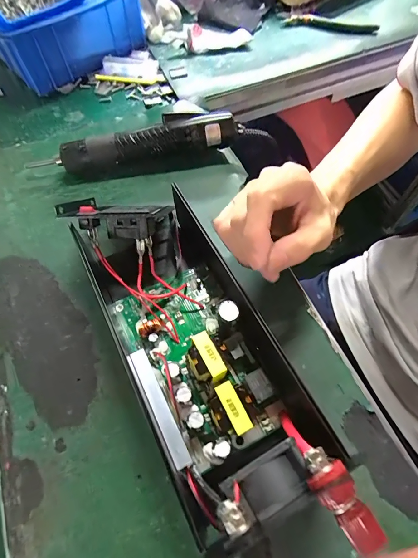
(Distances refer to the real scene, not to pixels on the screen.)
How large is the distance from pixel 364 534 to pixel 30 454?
0.23 metres

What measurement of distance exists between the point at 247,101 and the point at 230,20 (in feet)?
0.48

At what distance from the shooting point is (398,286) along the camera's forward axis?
0.40 meters

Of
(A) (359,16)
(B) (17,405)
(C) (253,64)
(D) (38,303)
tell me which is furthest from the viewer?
(A) (359,16)

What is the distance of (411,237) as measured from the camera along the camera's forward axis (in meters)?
0.41

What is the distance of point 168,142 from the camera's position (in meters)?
0.36

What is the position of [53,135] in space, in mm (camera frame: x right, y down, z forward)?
(-192, -177, 401)

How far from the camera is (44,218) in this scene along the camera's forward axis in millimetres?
344

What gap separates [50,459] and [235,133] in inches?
13.96

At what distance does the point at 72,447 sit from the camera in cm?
24.5

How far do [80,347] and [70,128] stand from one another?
28.9 centimetres

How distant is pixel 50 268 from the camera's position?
1.044 ft

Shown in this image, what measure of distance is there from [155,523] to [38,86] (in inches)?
20.00

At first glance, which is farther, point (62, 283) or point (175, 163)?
point (175, 163)

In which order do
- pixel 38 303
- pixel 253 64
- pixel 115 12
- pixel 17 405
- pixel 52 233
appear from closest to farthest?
pixel 17 405 → pixel 38 303 → pixel 52 233 → pixel 115 12 → pixel 253 64

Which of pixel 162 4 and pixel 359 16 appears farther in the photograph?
pixel 359 16

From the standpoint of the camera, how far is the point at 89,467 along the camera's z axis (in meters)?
0.24

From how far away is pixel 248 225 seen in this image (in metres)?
0.21

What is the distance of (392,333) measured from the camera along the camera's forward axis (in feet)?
1.25

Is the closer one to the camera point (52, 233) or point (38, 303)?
point (38, 303)

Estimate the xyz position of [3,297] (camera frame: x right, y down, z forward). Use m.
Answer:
(-0.191, 0.017, 0.303)

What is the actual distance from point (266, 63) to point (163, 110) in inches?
6.71

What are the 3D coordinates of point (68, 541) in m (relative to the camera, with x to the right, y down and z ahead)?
(-0.095, 0.178, 0.220)
